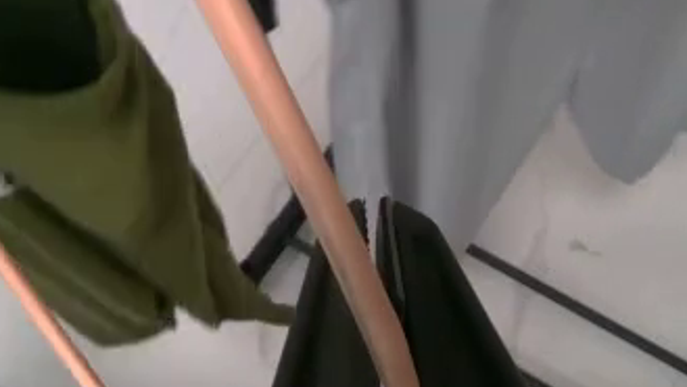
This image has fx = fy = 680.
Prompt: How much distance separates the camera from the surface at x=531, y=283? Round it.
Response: 112 cm

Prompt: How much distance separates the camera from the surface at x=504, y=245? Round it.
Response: 115 cm

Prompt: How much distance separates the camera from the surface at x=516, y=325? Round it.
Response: 110 cm

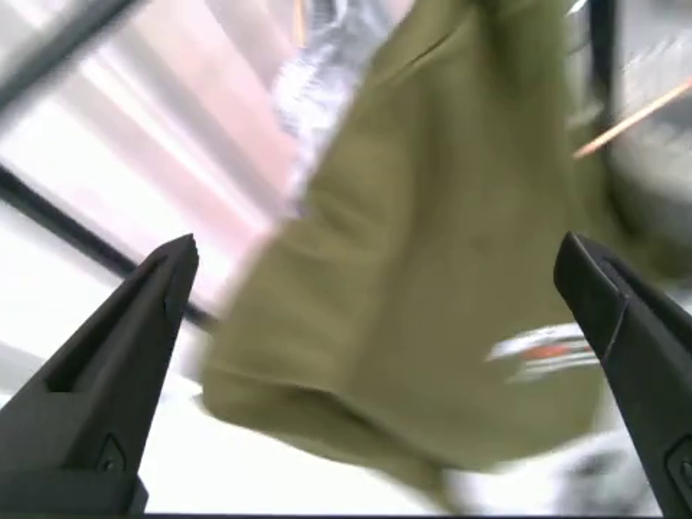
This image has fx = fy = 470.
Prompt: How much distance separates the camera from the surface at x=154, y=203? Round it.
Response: 123 cm

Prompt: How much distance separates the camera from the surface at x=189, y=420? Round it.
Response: 159 cm

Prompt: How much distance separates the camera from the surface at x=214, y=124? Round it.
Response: 120 cm

